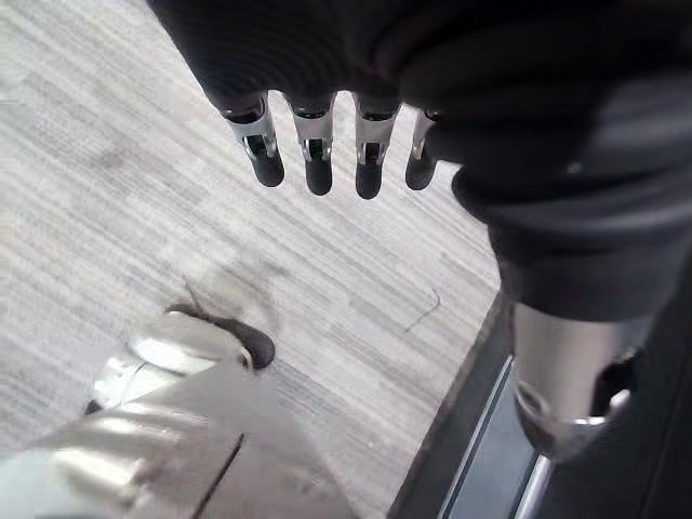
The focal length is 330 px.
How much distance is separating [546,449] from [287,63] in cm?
12.0

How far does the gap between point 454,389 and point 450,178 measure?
1.383 ft

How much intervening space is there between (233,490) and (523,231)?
19.0 centimetres

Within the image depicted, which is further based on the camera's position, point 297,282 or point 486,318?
point 486,318

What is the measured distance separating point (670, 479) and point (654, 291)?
694 millimetres

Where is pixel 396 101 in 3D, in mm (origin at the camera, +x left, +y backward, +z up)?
(-14, -116, 59)

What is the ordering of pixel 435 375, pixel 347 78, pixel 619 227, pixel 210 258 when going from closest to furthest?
1. pixel 619 227
2. pixel 347 78
3. pixel 210 258
4. pixel 435 375

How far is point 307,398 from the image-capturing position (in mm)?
558

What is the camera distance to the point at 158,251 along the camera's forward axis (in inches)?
21.09

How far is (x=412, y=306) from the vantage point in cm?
63.0

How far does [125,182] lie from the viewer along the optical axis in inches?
21.19

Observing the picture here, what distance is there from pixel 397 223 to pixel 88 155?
0.534 m

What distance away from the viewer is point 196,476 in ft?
0.555

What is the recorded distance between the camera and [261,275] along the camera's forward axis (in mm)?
571

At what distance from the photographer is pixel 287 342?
1.853ft

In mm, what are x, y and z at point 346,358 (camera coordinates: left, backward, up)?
(16, -585, -159)

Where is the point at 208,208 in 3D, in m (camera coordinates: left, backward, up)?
(0.252, -0.564, 0.104)

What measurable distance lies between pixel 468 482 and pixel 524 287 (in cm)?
50.6

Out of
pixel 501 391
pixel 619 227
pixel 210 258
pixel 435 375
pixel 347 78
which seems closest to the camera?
pixel 619 227

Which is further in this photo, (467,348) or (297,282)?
(467,348)

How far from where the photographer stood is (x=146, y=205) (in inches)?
21.29

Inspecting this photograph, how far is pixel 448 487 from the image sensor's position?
0.464 meters
